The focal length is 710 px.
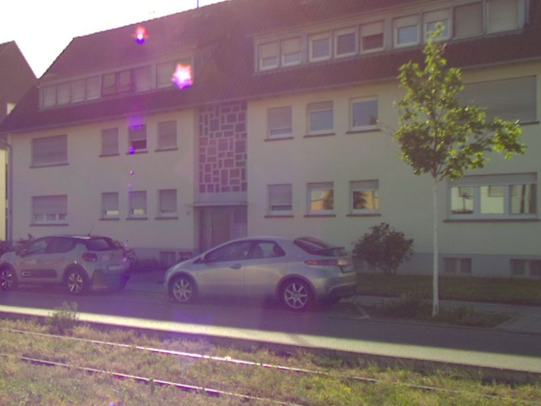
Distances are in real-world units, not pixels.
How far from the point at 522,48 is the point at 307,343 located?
14.3 metres

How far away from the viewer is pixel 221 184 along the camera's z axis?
26922 mm

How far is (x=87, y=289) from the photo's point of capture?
660 inches

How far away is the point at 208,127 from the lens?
27340 millimetres

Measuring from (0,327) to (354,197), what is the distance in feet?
50.2

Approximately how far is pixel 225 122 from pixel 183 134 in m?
1.77

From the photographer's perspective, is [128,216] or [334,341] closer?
[334,341]

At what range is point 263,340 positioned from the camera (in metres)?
10.2

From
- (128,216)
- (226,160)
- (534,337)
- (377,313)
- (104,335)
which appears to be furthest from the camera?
(128,216)

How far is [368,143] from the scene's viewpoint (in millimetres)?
23897

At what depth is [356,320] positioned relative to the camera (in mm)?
13260

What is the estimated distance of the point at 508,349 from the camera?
33.4 ft

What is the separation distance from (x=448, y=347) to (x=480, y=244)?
500 inches

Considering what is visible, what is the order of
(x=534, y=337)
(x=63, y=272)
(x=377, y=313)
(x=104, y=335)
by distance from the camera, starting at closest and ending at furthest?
(x=104, y=335) < (x=534, y=337) < (x=377, y=313) < (x=63, y=272)

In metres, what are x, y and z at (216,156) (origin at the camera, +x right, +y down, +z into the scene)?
(-2.05, -1.72, 27.02)

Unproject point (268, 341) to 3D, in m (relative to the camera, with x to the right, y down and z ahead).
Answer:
(-0.06, 1.88, 10.18)

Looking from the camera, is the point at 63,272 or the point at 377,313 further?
the point at 63,272

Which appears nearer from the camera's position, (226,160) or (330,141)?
(330,141)

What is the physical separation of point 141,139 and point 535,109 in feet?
46.3

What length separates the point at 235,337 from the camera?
1043 centimetres

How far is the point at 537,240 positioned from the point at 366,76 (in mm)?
6730

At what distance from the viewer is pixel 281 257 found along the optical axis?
46.5 feet

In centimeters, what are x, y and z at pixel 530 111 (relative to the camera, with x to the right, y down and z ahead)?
(702, -246, 2189)
